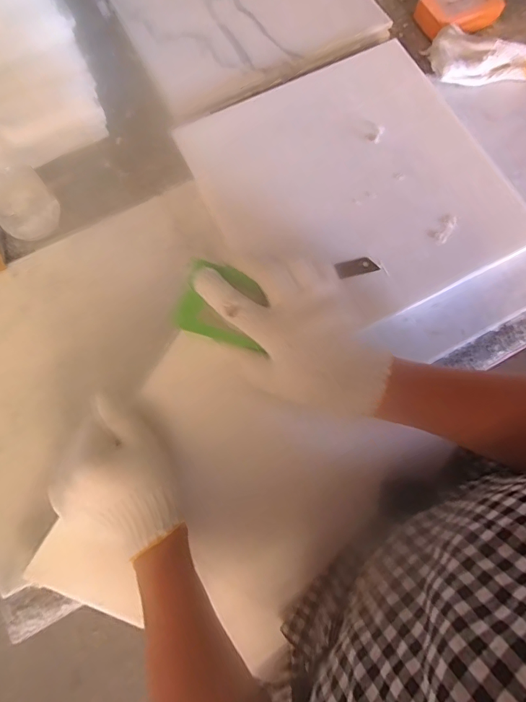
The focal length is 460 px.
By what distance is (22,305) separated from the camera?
0.46 m

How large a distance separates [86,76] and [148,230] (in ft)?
0.56

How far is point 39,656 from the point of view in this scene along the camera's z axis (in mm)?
1146

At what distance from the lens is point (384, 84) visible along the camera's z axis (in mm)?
507

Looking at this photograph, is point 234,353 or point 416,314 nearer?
point 234,353

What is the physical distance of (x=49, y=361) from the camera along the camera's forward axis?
0.45 m

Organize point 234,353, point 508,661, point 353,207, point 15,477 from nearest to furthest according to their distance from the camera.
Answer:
point 508,661 < point 234,353 < point 15,477 < point 353,207

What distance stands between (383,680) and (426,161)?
46.3 cm

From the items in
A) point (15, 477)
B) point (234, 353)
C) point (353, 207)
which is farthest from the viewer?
point (353, 207)

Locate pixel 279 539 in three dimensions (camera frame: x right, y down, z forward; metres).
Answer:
(0.015, 0.178, 0.471)

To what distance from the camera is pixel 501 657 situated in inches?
8.08

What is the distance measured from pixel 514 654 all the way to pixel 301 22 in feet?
2.09

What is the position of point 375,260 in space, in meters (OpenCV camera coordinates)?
(0.116, -0.097, 0.467)

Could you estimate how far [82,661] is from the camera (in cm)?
120.9

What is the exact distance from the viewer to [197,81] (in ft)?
1.73

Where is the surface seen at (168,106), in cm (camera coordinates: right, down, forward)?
(-11.6, -30.3, 52.3)

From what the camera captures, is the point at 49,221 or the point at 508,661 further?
the point at 49,221

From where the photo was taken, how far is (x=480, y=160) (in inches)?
19.32

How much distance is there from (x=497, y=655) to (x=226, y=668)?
21.6 cm

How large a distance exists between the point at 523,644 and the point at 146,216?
17.95 inches

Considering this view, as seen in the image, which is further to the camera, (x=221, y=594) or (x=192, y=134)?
(x=192, y=134)

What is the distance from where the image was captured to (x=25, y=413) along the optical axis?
443 millimetres

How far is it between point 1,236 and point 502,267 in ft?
1.76
